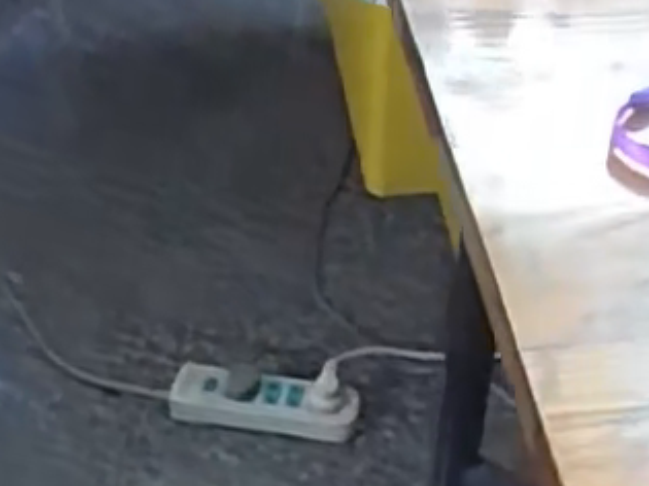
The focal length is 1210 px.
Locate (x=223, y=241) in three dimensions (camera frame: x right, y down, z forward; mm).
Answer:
(-121, -3, 1480)

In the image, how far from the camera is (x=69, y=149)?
5.538ft

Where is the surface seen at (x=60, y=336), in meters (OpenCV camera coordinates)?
(-0.291, 0.102, 1.383)

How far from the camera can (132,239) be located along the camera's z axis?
1.530 meters

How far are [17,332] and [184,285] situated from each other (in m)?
0.194

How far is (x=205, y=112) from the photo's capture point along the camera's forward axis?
1697 mm

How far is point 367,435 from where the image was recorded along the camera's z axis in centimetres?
125.2

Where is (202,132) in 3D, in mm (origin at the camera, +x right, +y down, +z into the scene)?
(-165, -152, 1666)

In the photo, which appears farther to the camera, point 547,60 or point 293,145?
point 293,145

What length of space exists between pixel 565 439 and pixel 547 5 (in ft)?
0.796

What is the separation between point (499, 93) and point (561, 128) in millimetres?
38

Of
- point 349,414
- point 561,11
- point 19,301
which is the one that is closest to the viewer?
point 561,11

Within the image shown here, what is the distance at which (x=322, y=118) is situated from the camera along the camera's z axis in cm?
157.6

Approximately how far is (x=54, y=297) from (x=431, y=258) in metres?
0.448

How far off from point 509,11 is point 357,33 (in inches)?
17.35

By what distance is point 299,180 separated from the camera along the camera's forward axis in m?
1.535

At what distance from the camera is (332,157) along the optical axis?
1.533 meters

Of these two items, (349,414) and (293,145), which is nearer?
(349,414)

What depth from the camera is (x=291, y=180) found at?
5.066 ft

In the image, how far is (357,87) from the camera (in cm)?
101.5

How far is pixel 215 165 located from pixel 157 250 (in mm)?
167

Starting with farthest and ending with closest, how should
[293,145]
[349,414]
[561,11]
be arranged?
[293,145]
[349,414]
[561,11]

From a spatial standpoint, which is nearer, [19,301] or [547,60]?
[547,60]
